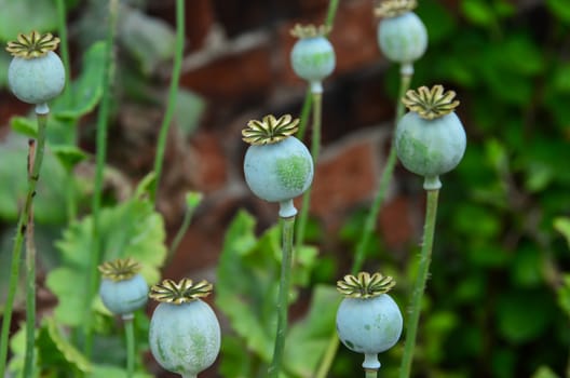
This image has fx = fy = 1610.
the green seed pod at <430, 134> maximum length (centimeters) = 5.5
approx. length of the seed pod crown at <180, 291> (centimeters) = 3.4
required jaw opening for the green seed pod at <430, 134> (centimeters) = 3.8
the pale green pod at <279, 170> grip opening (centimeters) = 3.7
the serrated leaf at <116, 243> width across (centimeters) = 7.1
